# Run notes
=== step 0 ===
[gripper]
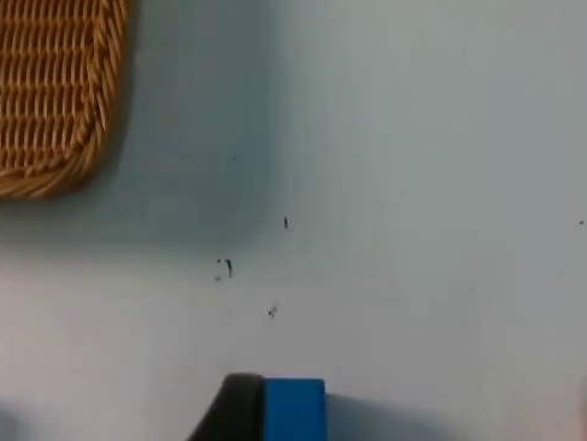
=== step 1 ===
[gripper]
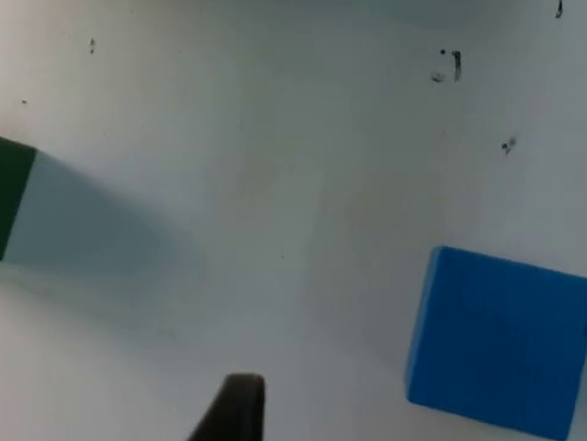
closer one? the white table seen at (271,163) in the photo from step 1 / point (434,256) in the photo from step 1 Point (434,256) in the photo from step 1
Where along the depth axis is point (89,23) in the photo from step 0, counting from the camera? Approximately 48.3 cm
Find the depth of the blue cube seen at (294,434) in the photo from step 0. Approximately 33.6 cm
